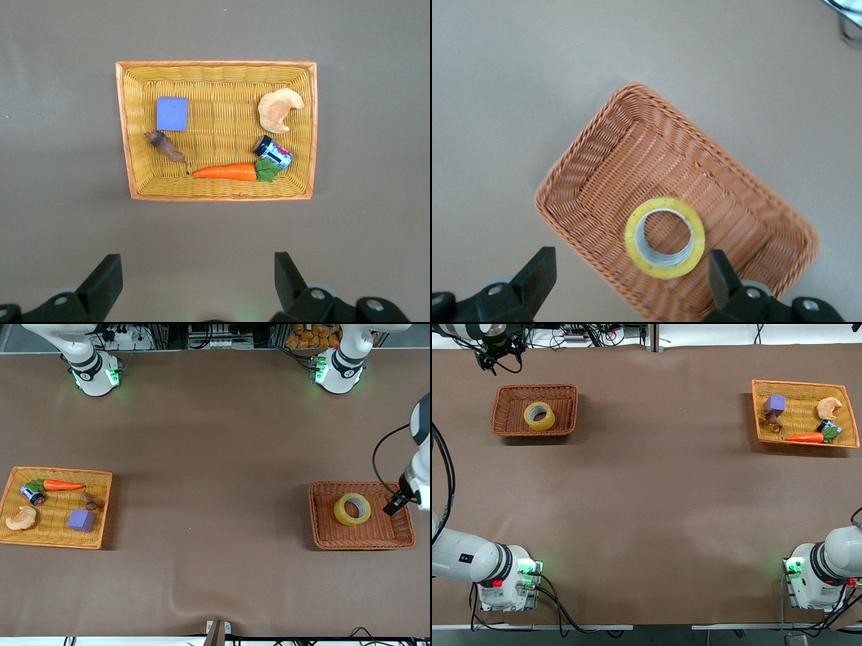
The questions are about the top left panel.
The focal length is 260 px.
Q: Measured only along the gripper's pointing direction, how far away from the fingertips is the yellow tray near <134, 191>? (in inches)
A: Looks like 15.1 inches.
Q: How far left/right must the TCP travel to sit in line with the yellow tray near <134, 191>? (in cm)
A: Estimate: 15.8 centimetres to the left.
